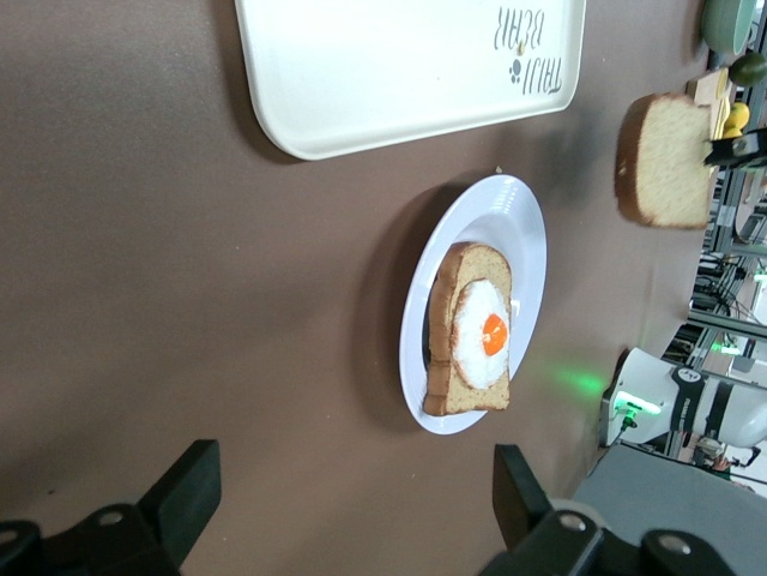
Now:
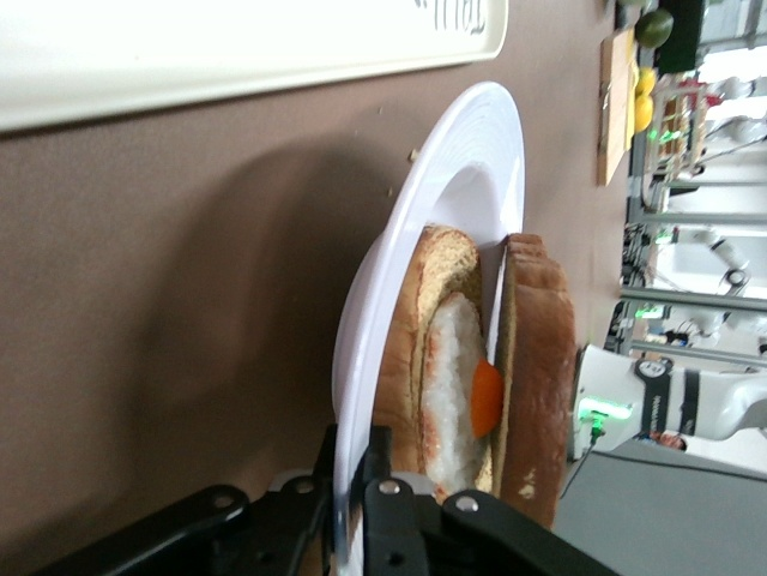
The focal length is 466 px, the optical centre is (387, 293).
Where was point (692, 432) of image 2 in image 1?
[715, 436]
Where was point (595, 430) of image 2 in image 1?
[627, 419]
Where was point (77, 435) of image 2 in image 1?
[340, 268]
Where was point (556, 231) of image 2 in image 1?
[610, 238]
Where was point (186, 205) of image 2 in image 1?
[389, 183]
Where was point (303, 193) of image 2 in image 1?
[435, 184]
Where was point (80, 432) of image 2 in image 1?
[341, 268]
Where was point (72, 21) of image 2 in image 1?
[371, 110]
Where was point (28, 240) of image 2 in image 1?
[343, 189]
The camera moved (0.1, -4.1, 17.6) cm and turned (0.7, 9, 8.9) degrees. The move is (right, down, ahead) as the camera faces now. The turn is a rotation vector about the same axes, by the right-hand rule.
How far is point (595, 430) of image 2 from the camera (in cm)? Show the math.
Same point in image 1: (627, 419)
Lens distortion: small
With the camera's turn undone = (627, 419) rotated by (-0.7, -9, -8.9) degrees = (557, 386)
Shift in y = 386 - 430 = -44 px
Pixels from centre = 386 - 293 = 93 px
Depth = (focal length * move down - pixels from centre * move ahead) / shift = (466 * (-4.1) - 93 * 17.6) / (-44) = (-1910.6 - 1636.8) / (-44) = -3547.4 / (-44) = 80.6 cm
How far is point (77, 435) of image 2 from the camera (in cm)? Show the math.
Same point in image 1: (340, 268)
Lens distortion: small
With the camera's turn undone = (340, 268) rotated by (-0.7, -9, -8.9) degrees = (262, 287)
Shift in x = 262 - 77 = 185 px
Pixels from centre = 262 - 387 = -125 px
Depth = (focal length * move right - pixels from centre * move ahead) / shift = (466 * 0.1 - (-125) * 17.6) / 185 = (46.6 - (-2200)) / 185 = 2246.6 / 185 = 12.1 cm
